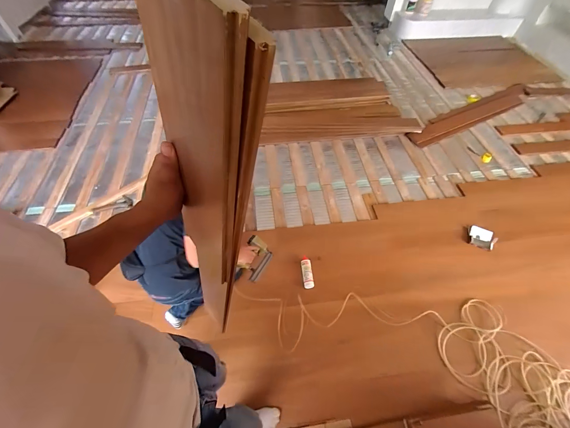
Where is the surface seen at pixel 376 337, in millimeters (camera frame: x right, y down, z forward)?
(462, 624, 1321)

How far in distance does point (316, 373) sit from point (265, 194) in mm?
1158

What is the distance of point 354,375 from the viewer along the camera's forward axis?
1228mm

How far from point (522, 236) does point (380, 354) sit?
48.07 inches

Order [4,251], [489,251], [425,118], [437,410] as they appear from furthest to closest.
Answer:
[425,118]
[489,251]
[437,410]
[4,251]

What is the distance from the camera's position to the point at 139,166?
211.4 cm

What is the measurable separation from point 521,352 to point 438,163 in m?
1.306

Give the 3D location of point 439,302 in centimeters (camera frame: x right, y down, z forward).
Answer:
(84.2, 48.4, 142.4)

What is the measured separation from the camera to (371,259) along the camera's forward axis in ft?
5.334

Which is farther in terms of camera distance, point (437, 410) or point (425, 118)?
point (425, 118)

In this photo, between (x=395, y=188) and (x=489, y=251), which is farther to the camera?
(x=395, y=188)

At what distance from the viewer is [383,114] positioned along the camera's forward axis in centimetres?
228.1

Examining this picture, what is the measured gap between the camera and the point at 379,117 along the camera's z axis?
7.406 ft

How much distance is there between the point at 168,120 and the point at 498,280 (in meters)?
1.874

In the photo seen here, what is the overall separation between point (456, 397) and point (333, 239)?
966 mm

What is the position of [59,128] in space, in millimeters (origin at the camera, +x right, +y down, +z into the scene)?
(-1894, -717, 2200)

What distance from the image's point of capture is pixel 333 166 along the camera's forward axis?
2.068 m

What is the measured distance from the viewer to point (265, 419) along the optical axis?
44.78 inches

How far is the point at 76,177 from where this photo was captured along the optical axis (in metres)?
1.939

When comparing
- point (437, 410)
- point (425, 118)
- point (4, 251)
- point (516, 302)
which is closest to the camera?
point (4, 251)

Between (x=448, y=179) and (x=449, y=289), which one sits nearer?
(x=449, y=289)

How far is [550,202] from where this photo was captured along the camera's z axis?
5.848 feet

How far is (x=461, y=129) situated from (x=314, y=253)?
1.679m
